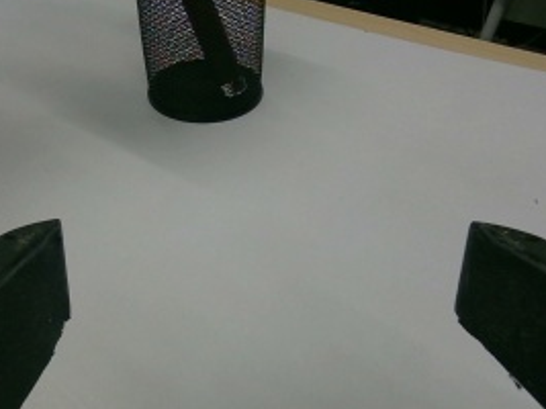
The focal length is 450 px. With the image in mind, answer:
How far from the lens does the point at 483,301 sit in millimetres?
88

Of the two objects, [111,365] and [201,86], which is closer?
[111,365]

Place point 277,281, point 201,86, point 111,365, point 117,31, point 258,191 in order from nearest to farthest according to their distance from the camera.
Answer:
point 111,365, point 277,281, point 258,191, point 201,86, point 117,31

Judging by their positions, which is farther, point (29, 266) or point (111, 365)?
point (111, 365)

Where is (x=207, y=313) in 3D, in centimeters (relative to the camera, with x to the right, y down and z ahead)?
(-2.9, 4.7, 19.0)

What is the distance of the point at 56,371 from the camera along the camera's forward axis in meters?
0.164

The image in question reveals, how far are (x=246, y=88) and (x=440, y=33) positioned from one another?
27.0cm

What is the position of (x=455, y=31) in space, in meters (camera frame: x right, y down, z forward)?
(0.677, -0.649, 1.764)

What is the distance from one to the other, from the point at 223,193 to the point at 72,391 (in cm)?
12.6

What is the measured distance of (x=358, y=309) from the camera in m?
0.197

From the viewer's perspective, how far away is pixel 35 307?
0.070 metres

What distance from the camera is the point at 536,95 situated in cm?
34.4

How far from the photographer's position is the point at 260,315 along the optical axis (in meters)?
0.191

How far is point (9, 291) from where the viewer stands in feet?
0.204

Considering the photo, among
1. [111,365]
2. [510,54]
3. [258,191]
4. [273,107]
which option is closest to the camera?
[111,365]

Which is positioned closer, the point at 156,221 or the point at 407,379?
the point at 407,379

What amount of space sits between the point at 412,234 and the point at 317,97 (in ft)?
0.449

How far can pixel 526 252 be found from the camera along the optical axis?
0.081 m

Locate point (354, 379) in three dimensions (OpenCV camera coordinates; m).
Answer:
(0.031, 0.067, 0.174)

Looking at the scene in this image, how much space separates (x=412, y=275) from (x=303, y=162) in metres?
0.093

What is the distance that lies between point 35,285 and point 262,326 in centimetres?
12.8

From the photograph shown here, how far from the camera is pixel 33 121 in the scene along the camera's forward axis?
0.940 feet

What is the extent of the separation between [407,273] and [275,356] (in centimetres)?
7.7
